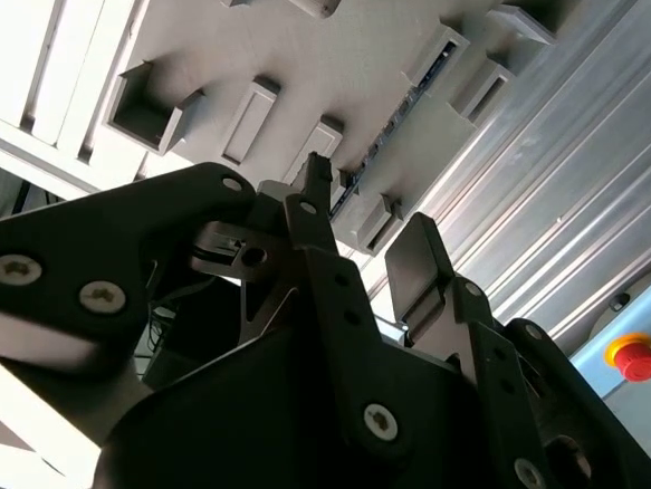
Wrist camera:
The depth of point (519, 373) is 9 centimeters.
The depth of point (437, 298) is 13 centimeters.
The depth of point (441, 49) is 24 centimeters.
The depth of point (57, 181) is 32 centimeters.
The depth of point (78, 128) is 30 centimeters.
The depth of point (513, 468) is 7 centimeters.
